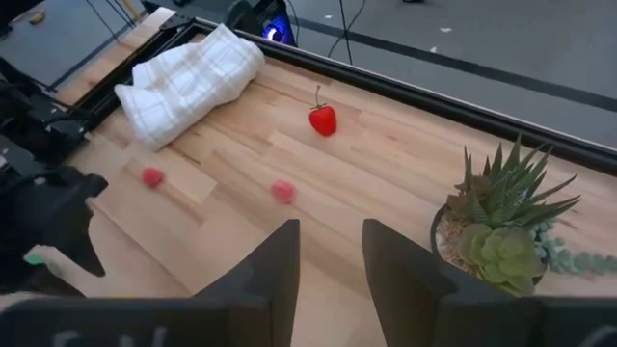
is it lined up with the red strawberry at pixel (322, 117) within 1 cm or not
Nope
distance from camera to the potted plant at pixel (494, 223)? Use cm.
About 28.5 cm
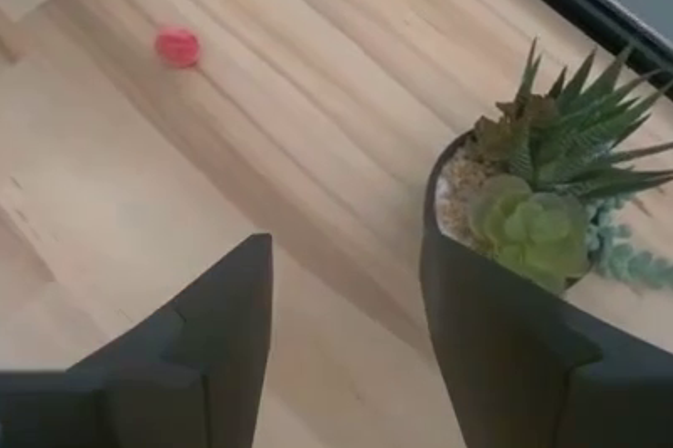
distance from camera to the small potted plant? Use cm.
About 28.7 cm
